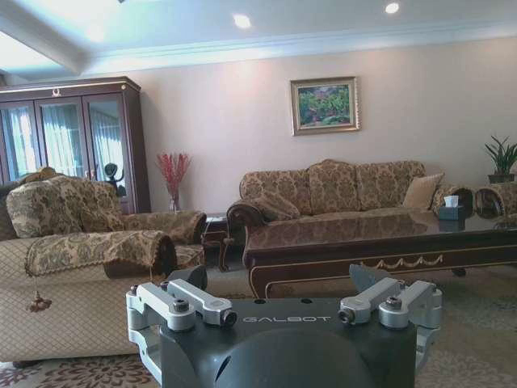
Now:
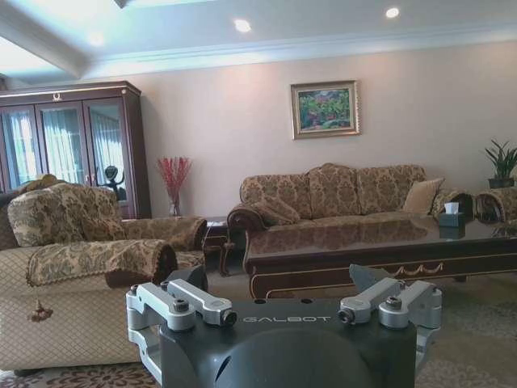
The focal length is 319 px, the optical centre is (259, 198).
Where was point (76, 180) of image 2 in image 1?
[75, 175]
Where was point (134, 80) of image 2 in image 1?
[133, 76]
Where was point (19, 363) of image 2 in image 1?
[18, 354]
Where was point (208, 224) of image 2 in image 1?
[208, 219]
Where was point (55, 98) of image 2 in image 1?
[54, 93]
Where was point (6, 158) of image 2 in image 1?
[5, 154]
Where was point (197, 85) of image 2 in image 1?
[197, 81]
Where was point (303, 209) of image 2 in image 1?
[303, 205]
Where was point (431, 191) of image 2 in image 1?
[431, 187]
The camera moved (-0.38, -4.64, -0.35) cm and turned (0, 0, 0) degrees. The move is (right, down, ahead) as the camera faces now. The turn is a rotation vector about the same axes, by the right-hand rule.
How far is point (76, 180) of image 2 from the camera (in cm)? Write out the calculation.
In image 1: (75, 175)
Lens distortion: small
With the camera's turn undone = (75, 175) rotated by (0, 0, 0) degrees = (75, 175)
Parallax in y = 175 - 180 = -5 px, too small to triangulate
Depth ≈ 348.6 cm
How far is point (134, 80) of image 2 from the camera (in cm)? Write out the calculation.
In image 1: (133, 76)
Lens distortion: small
With the camera's turn undone = (133, 76) rotated by (0, 0, 0) degrees = (133, 76)
Parallax in y = 76 - 80 = -4 px, too small to triangulate
Depth ≈ 380.1 cm
